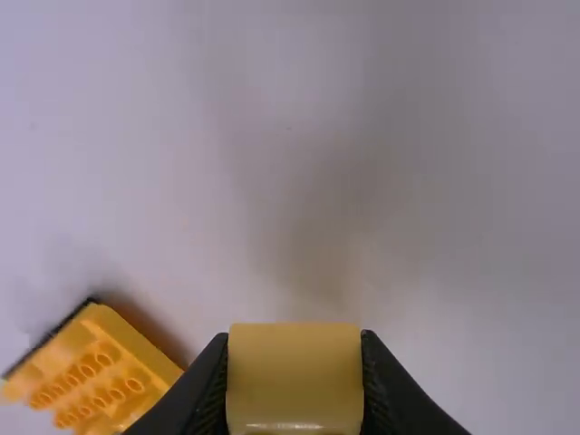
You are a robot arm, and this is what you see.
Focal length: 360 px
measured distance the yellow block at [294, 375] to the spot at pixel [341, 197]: 0.052 metres
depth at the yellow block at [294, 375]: 0.080 metres
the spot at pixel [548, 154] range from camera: 0.086 metres
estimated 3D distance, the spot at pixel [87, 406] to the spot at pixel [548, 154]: 0.193 metres
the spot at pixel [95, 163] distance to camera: 0.124 metres
